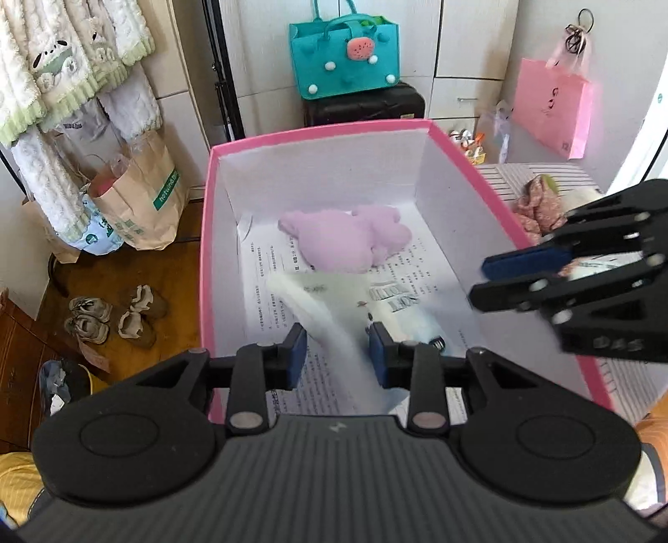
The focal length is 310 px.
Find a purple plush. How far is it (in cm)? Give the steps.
Pixel: (335, 240)
Opposite edges: (298, 244), (411, 234)
Size in the image = √((411 − 298)² + (244 − 234)²) = 113 px
Actual size ≈ 10.5 cm
Depth = focal length × actual size ÷ size in the image = 310 × 10.5 ÷ 113 = 28.8 cm
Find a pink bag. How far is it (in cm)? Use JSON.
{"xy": [555, 95], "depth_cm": 69.9}
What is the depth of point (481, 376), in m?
0.078
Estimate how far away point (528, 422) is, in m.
0.052
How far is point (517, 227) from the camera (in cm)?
18.7
